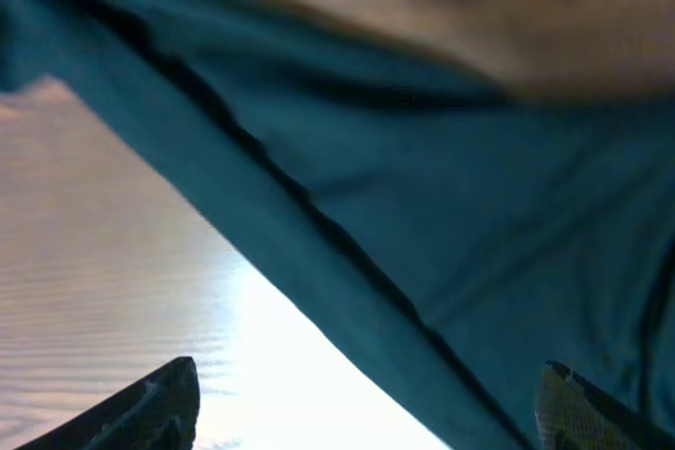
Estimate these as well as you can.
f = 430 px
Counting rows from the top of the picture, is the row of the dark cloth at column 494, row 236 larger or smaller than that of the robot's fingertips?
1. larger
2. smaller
2
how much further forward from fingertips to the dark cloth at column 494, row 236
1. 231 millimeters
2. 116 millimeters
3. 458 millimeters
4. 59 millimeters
2
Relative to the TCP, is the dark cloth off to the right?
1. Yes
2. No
1
